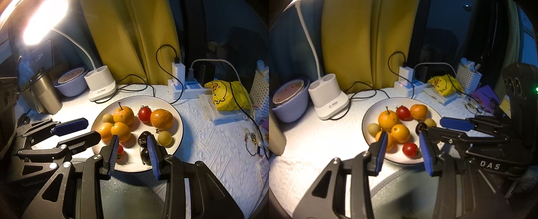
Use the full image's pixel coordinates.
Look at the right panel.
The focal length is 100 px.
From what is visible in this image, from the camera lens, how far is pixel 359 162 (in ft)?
0.207

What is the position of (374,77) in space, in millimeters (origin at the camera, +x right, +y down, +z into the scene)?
(-92, -104, 322)

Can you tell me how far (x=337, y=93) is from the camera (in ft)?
0.807

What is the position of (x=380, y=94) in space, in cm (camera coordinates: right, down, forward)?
(-7.2, -4.5, 32.2)

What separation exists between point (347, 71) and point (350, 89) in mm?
64

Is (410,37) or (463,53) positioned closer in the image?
(410,37)

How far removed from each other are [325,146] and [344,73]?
0.683 feet

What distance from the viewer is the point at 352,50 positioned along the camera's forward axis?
214mm

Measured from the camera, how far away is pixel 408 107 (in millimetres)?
264

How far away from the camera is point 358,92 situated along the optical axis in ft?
1.029

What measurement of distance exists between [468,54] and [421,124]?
716mm

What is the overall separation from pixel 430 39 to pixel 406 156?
0.458 metres

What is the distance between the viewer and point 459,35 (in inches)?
16.65

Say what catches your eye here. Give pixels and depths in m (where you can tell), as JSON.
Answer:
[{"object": "white plate", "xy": [368, 118], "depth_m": 0.206}, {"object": "purple bowl", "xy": [289, 104]}, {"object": "yellow bag", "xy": [445, 85], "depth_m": 0.317}, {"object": "white basket", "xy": [469, 78], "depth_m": 0.361}]

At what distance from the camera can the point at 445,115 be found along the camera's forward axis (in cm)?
28.3

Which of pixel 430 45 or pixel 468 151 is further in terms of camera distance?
pixel 430 45

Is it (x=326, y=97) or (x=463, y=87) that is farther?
(x=463, y=87)

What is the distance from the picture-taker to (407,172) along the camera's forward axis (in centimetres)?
15.1
